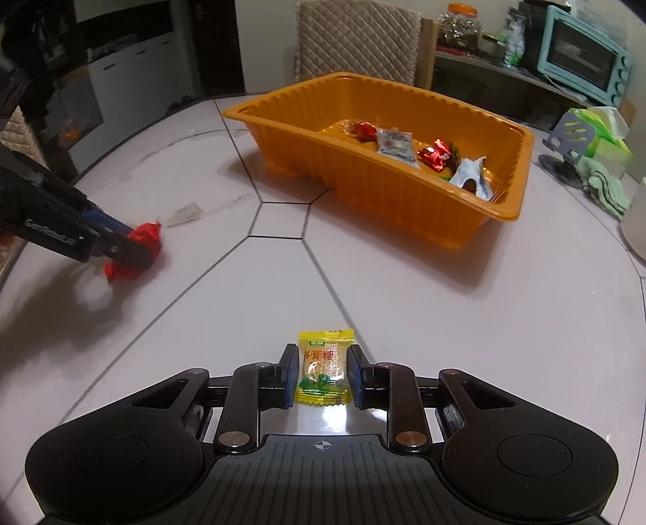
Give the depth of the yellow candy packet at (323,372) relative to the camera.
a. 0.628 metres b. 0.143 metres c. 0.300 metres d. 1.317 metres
b

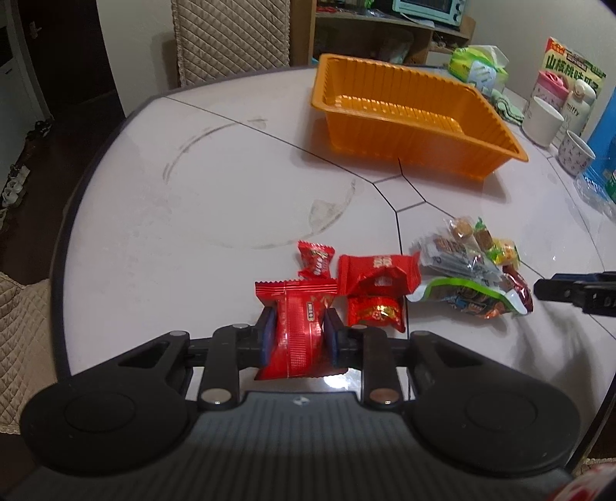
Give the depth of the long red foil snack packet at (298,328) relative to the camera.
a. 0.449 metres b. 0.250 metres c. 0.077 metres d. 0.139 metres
d

